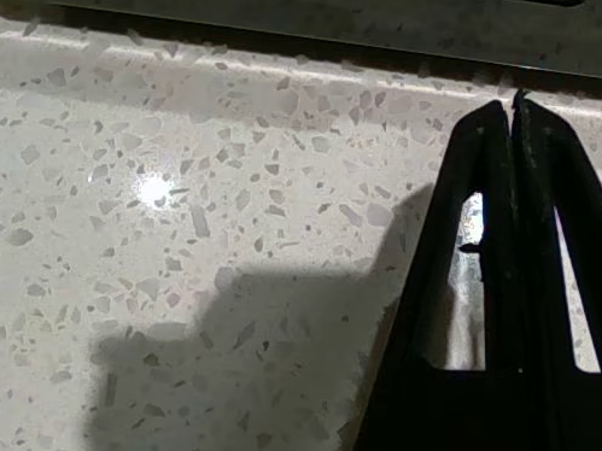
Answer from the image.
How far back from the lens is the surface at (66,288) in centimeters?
17.8 cm.
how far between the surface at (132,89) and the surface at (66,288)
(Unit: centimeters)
4.8 cm.
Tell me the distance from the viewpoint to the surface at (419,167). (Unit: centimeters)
17.7 cm.
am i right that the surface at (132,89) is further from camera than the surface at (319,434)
Yep.
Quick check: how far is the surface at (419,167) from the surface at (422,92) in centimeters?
1.9 cm.
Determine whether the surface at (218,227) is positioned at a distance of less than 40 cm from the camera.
Yep.
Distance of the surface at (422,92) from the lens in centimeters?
18.2 cm.
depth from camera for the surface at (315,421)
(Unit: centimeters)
16.4 cm.
